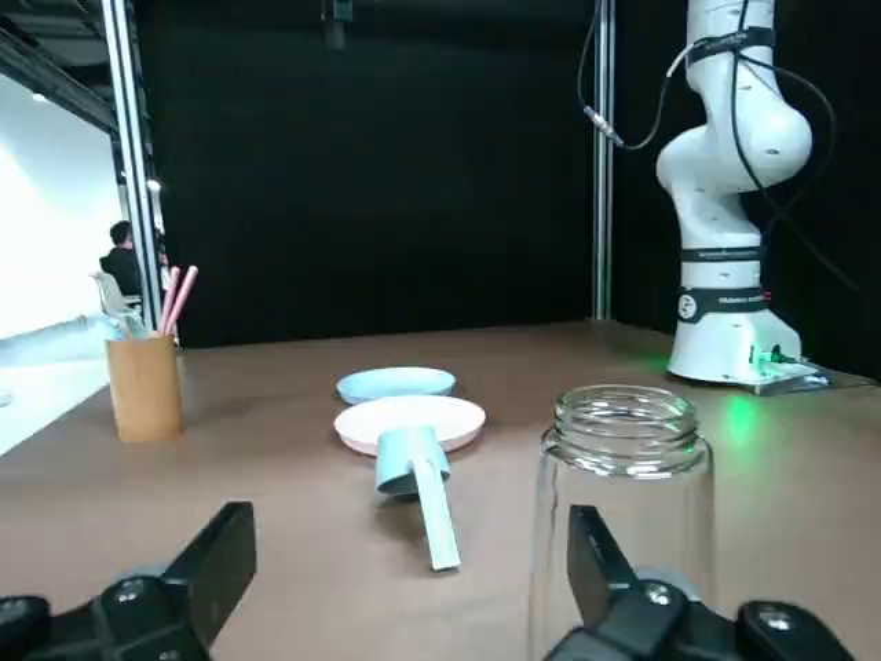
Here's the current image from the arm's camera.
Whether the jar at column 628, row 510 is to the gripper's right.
yes
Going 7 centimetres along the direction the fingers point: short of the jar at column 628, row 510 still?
no
